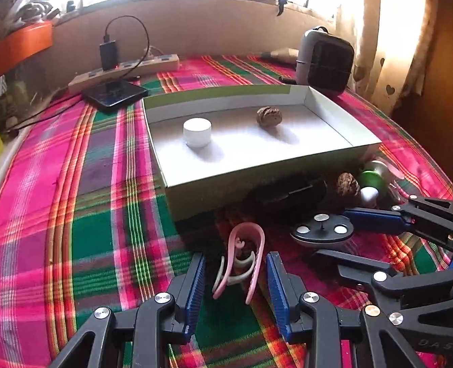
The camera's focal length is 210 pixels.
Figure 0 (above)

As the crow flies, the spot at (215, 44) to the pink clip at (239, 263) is 61.4 cm.
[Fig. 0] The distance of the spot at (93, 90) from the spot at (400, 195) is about 49.3 cm.
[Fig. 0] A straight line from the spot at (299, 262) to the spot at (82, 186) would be 19.3 cm long.
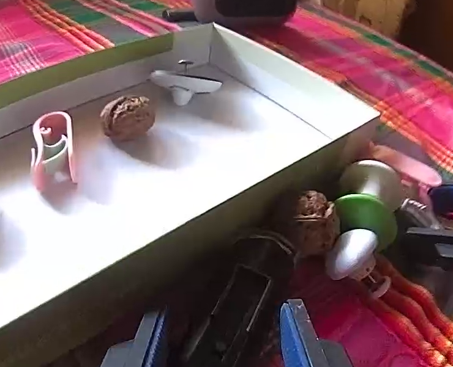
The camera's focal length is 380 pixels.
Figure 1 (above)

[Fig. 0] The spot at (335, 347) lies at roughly 4.3 cm from the camera.
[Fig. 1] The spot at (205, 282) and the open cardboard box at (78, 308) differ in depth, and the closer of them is the open cardboard box at (78, 308).
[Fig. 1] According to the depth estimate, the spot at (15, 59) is 28.1 cm from the camera.
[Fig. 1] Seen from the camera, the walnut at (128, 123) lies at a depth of 19.3 cm.
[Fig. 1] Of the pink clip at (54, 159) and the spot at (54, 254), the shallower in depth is the spot at (54, 254).
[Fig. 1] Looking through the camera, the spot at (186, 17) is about 37.1 cm away.
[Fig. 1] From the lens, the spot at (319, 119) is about 23.5 cm away.
